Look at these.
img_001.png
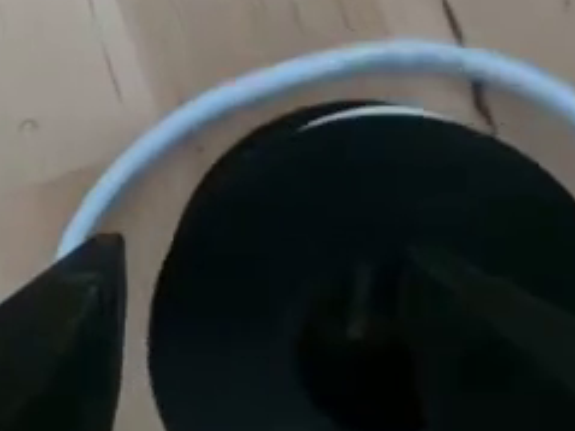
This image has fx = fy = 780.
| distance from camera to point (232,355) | 121 millimetres |
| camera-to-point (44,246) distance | 142 millimetres |
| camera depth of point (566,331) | 83 millimetres |
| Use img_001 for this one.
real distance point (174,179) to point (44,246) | 28 millimetres |
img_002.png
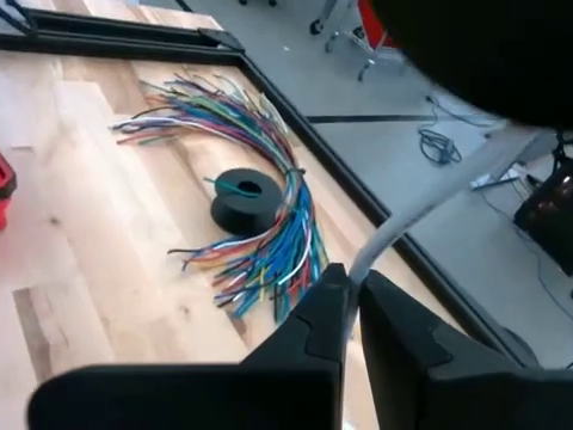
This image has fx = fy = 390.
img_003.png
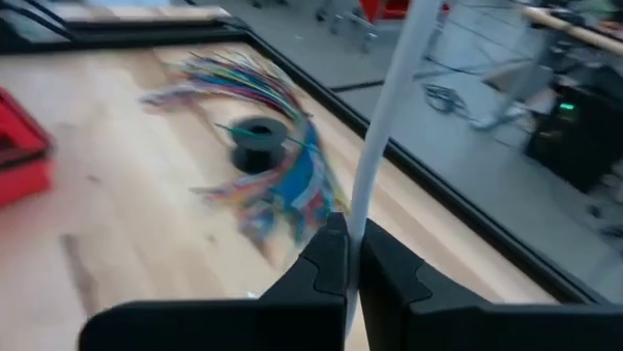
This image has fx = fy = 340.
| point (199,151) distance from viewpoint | 382 millimetres |
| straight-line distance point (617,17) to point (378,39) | 1874 millimetres |
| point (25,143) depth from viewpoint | 310 millimetres |
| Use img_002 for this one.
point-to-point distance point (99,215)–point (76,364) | 134 millimetres |
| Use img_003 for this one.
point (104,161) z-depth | 341 millimetres |
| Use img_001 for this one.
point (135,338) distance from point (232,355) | 32 millimetres |
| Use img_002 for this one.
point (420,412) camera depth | 58 millimetres |
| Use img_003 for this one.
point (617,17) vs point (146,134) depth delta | 1293 millimetres |
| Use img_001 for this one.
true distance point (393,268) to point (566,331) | 40 millimetres |
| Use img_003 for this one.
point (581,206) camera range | 1821 millimetres |
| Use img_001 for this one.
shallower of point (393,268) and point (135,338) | point (393,268) |
